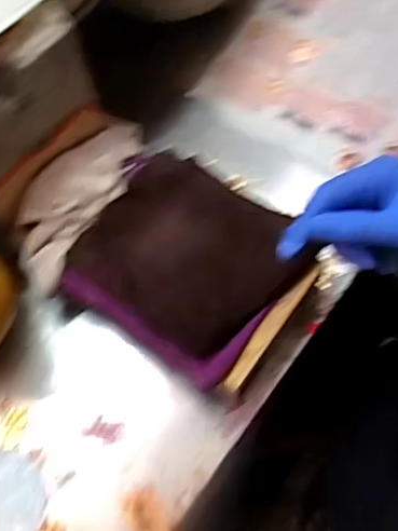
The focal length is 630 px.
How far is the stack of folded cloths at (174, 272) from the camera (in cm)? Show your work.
Edges: (129, 157), (302, 277)
Physical span ≈ 15.8 cm
Apparent span = √((302 - 129)² + (277 - 157)²) = 211 px
Distance from the camera = focal length × physical span / apparent span = 630 × 15.8 / 211 = 47.2 cm
